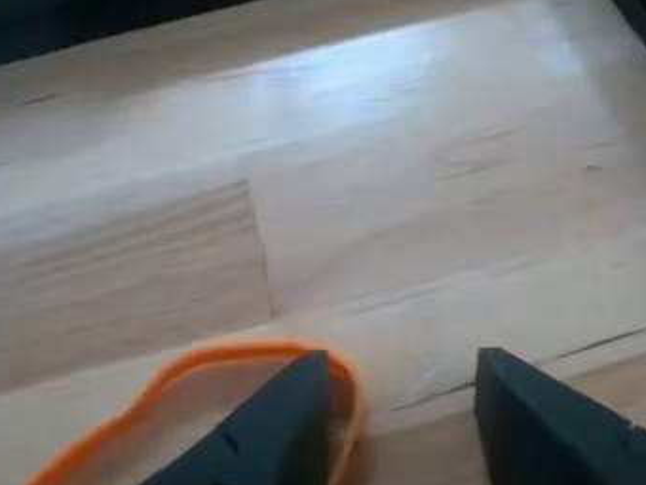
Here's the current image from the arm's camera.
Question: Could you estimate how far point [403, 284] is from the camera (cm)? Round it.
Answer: Around 11 cm

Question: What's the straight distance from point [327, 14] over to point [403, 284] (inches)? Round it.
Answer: Around 3 in

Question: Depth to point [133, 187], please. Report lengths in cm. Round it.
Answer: Around 14 cm

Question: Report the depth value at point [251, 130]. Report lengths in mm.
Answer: Around 139 mm

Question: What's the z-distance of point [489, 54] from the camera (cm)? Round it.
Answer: Around 14 cm

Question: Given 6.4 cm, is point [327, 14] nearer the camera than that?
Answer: No

